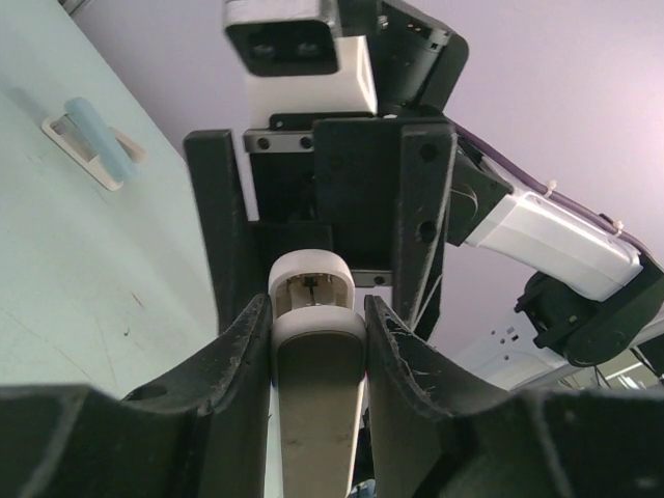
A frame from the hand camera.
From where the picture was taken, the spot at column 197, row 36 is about 0.72 metres away.
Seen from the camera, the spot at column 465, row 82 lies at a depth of 0.71 metres.
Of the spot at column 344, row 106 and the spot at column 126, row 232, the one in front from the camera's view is the spot at column 344, row 106.
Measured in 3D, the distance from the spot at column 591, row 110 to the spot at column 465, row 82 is 0.21 metres.
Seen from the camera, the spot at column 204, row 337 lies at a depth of 0.54 metres.
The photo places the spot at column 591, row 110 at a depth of 0.71 metres.
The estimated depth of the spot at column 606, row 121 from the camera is 0.72 metres.
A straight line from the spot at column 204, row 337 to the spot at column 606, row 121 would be 0.70 metres long.
